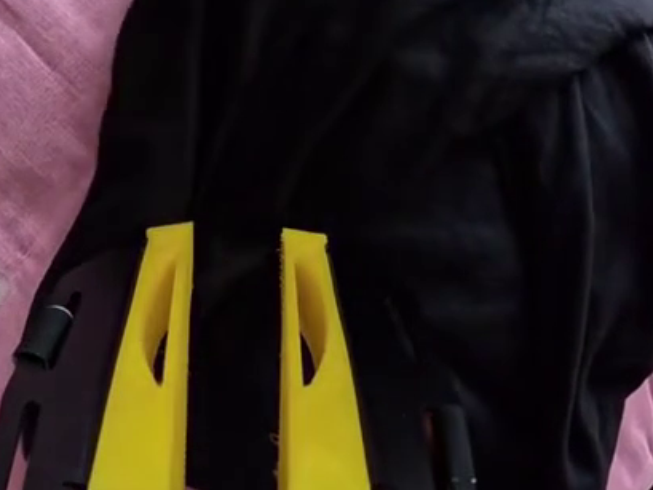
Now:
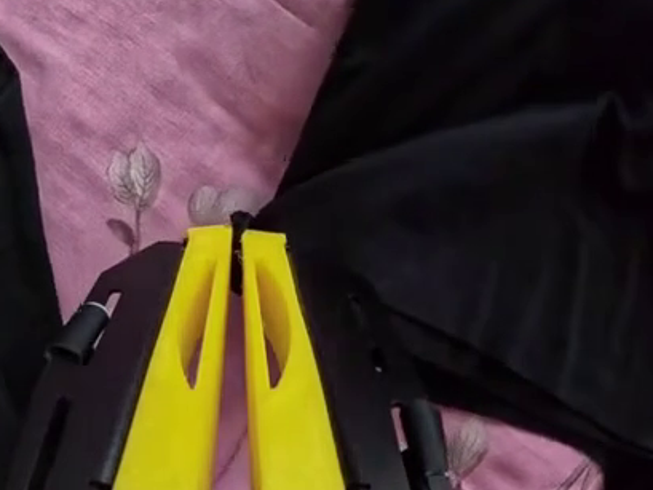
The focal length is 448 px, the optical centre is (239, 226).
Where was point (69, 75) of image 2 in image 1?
out of view
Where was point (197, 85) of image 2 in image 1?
out of view
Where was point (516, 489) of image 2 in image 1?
out of view
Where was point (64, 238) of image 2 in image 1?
out of view
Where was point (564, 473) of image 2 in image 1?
out of view
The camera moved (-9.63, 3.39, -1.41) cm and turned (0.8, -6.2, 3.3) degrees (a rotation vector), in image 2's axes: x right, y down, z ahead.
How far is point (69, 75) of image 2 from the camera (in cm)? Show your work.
In image 1: out of view, so can't triangulate
Depth ≈ 19.9 cm
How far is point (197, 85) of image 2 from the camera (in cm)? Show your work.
In image 1: out of view, so can't triangulate
Depth ≈ 20.2 cm
